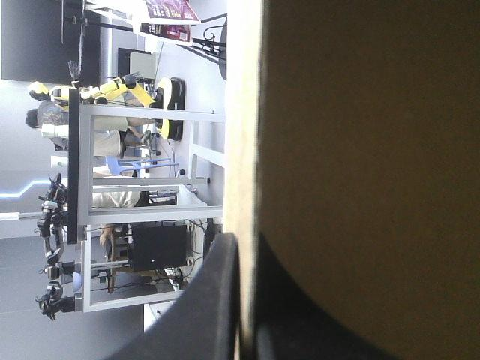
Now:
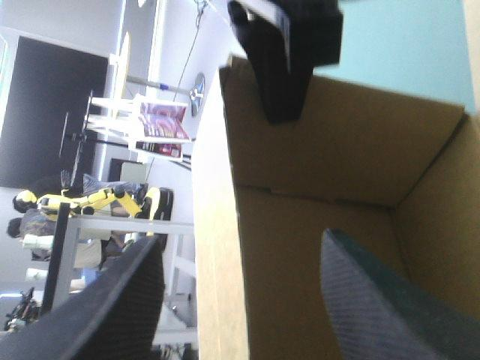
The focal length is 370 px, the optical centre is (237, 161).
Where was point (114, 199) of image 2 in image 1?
[126, 89]
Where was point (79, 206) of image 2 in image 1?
[91, 97]
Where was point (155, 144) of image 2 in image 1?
[162, 26]
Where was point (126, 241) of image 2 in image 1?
[143, 132]
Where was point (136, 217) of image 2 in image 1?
[150, 107]
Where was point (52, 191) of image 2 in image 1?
[63, 83]
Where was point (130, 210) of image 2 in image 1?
[143, 101]
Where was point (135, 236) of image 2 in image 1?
[151, 127]
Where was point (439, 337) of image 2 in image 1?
on the gripper
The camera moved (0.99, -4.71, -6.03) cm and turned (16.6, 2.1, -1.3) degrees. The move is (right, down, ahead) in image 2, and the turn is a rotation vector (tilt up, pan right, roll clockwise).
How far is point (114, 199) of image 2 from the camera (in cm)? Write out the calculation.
Same point in image 1: (126, 89)
Lens distortion: small
Corrected for the turn = (126, 89) rotated by (-16.6, -2.1, 1.3) degrees = (113, 194)
Shift in y = 194 − 199 = -5 px, too small to triangulate
Estimated depth ≈ 354.8 cm
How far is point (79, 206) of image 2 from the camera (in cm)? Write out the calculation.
Same point in image 1: (91, 97)
Lens distortion: small
Corrected for the turn = (91, 97) rotated by (-16.6, -2.1, 1.3) degrees = (77, 201)
Shift in y = 201 − 206 = -5 px, too small to triangulate
Estimated depth ≈ 325.6 cm
